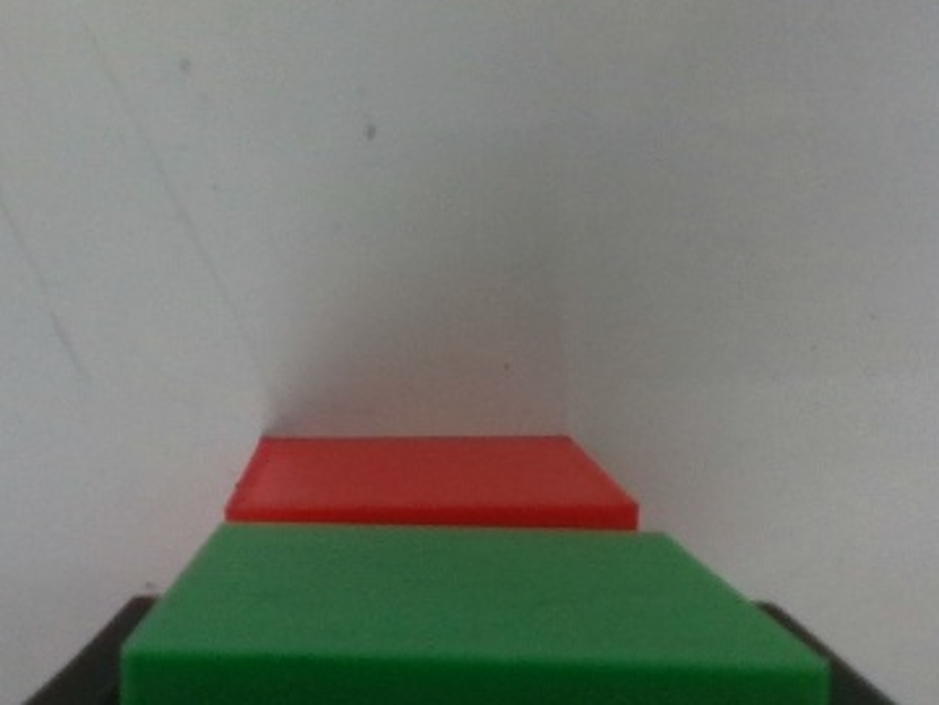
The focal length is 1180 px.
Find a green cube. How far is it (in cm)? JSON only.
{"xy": [473, 698], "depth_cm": 9.9}
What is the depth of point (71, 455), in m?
0.186
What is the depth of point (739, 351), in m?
0.186
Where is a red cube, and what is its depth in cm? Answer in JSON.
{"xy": [436, 484], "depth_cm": 16.8}
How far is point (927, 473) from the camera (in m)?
0.190
